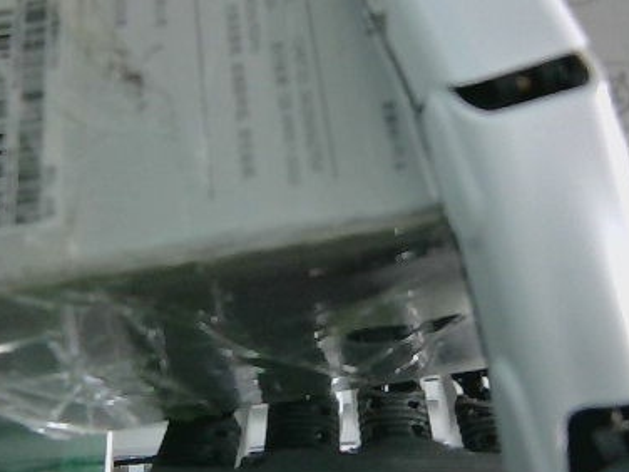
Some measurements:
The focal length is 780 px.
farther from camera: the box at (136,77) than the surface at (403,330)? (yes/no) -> no
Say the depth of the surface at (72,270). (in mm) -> approximately 89 millimeters
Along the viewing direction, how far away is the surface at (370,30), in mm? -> approximately 94 millimeters
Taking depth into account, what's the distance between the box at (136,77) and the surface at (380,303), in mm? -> approximately 47 millimeters
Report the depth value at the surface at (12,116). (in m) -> approximately 0.095 meters
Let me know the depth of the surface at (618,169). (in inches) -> approximately 3.1 inches
